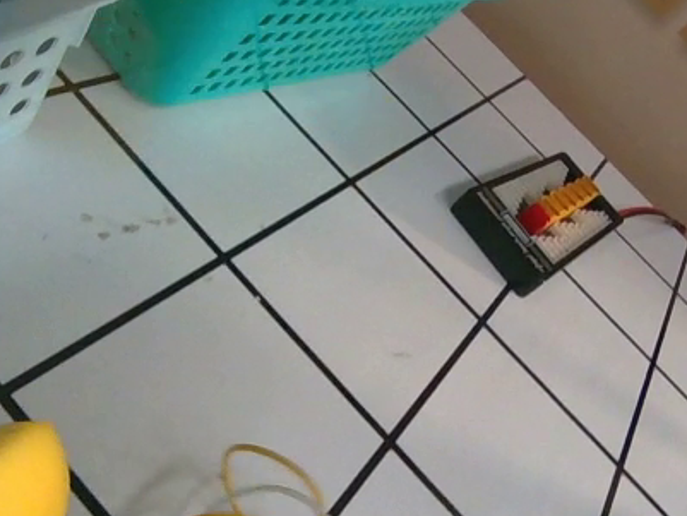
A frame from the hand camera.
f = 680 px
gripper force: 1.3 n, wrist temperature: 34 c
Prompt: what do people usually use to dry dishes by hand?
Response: a dish towel

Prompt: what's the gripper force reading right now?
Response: 1.3 n

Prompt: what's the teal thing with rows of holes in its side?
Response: it looks like a plastic basket.

Prompt: How far should you strafe to line up with the small black connector block at 540,216? Tell me briefly.
Response: My estimate is 3.6 inches right.

Prompt: How far forward is the small black connector block at 540,216, measured from the fingertips along where the gripper points? Tell me briefly.
Response: The small black connector block at 540,216 is 11.5 inches ahead.

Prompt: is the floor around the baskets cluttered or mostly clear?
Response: mostly clear

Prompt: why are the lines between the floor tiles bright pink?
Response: they aren't pink, the lines between the tiles are dark.

